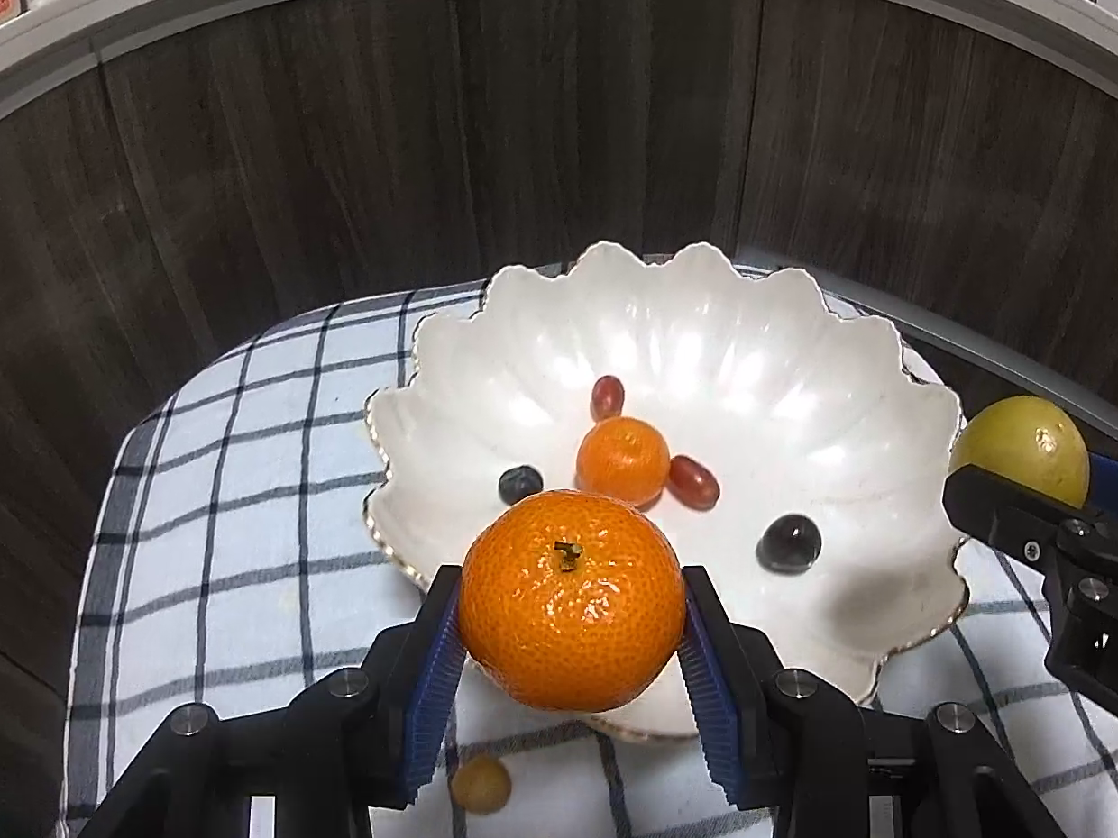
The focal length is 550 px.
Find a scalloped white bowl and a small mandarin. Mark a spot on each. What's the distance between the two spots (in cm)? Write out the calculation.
Scalloped white bowl: pixel (800, 405), depth ≈ 31.0 cm
Small mandarin: pixel (574, 599), depth ≈ 9.1 cm
Difference across the image ≈ 14.4 cm
Depth difference = 31.0 - 9.1 = 21.9 cm
Straight-line distance = √(difference across the image² + depth difference²) = √(14.4² + 21.9²) = 26.2 cm
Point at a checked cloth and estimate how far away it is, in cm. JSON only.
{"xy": [239, 575], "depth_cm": 24.7}
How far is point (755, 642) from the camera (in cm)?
8.4
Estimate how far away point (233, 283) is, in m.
0.477
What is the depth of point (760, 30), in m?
0.406
